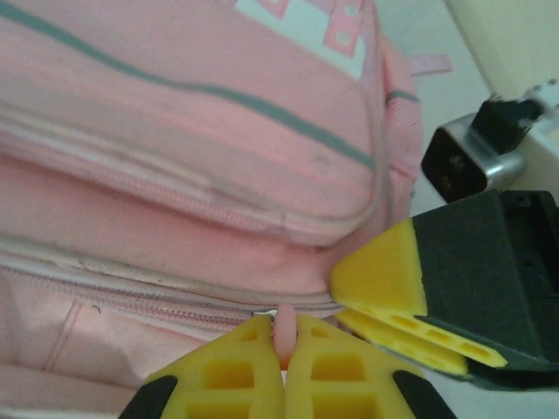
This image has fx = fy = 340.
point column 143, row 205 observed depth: 133 millimetres.
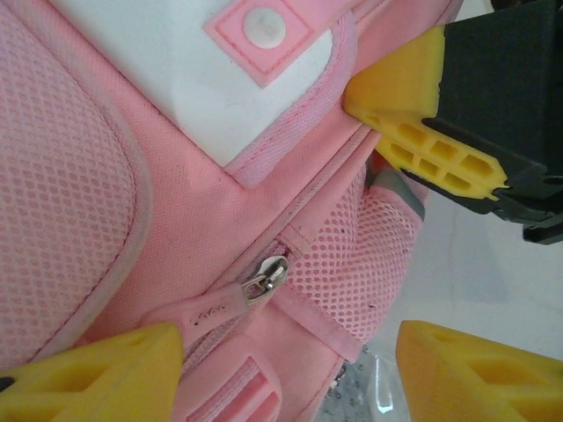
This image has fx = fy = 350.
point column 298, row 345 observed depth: 114 millimetres.
